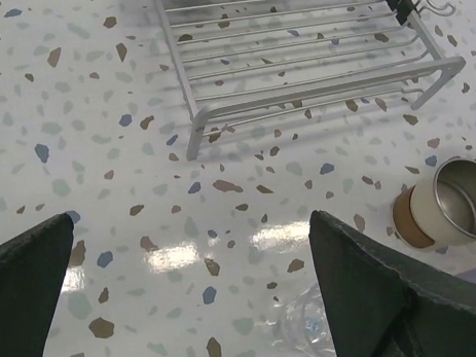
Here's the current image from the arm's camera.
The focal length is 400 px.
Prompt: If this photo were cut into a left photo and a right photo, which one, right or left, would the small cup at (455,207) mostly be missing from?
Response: left

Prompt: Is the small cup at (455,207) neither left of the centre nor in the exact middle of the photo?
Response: yes

